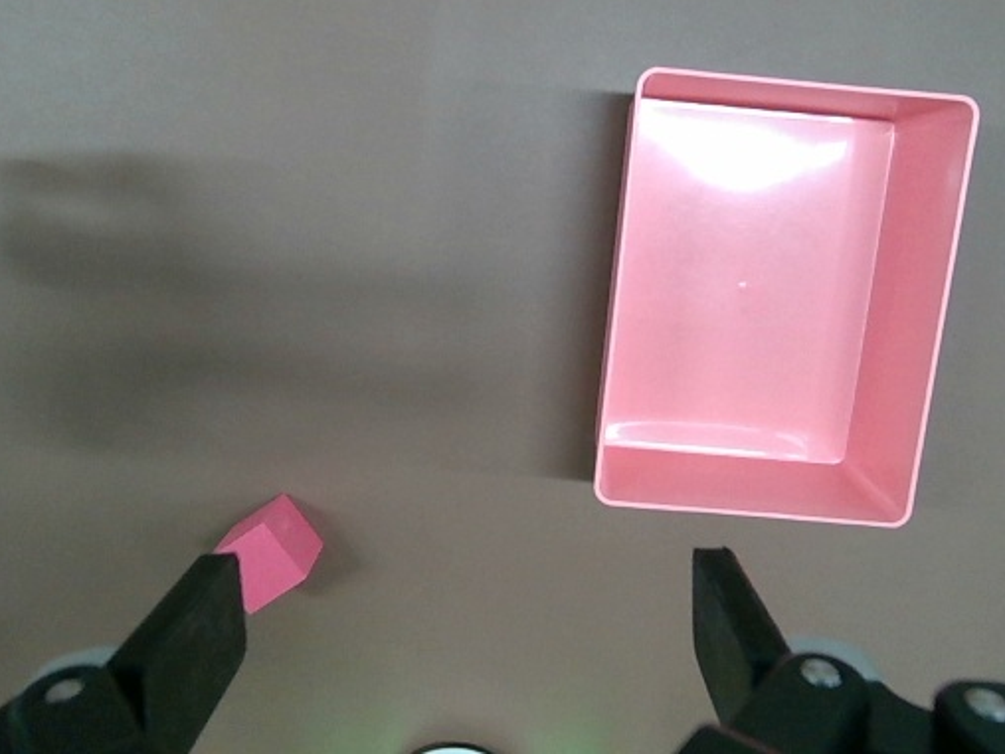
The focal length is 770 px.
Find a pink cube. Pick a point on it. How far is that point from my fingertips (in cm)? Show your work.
Where the fingertips would meet: pixel (468, 560), depth ≈ 16.4 cm
Pink cube: pixel (274, 545), depth ≈ 62.5 cm
Forward = object depth − fingertip depth = 62.5 − 16.4 = 46.1 cm
Right of the fingertips ≈ -19.0 cm
Down from the fingertips ≈ 15.6 cm
Straight-line distance = √(forward² + right² + down²) = √(46.1² + (-19.0)² + 15.6²) = 52.2 cm
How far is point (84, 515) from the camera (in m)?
0.692
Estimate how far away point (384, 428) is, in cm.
67.5
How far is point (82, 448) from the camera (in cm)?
68.2
